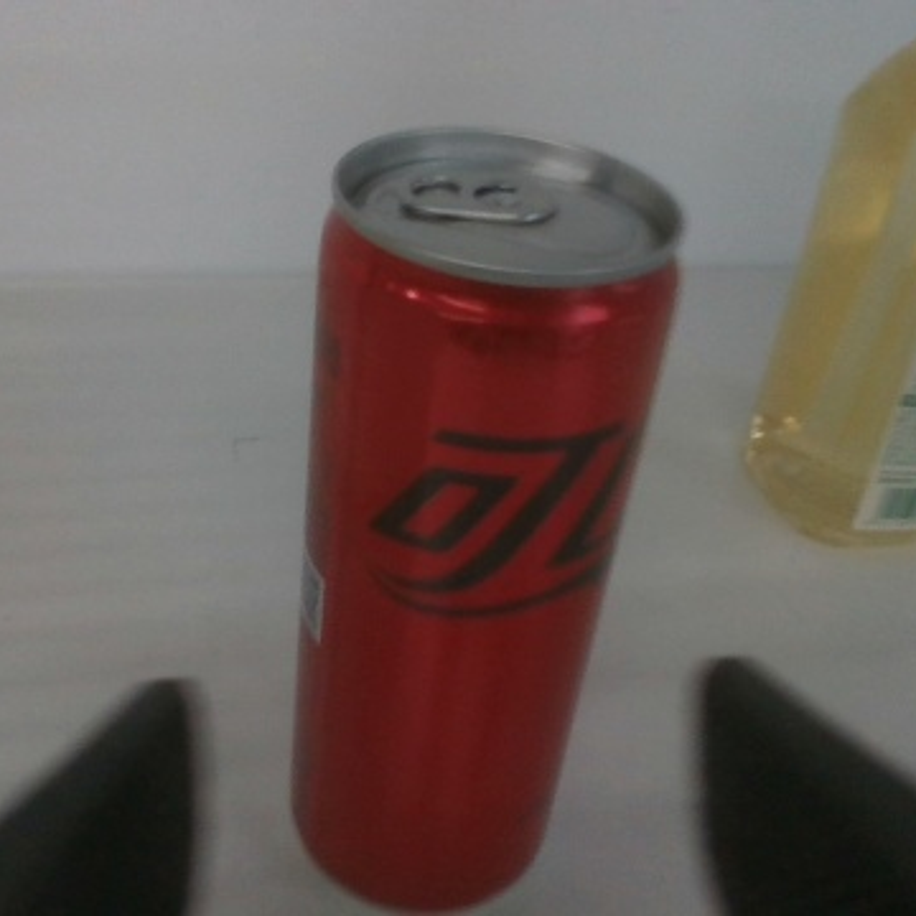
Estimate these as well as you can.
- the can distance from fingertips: 6.0 centimeters
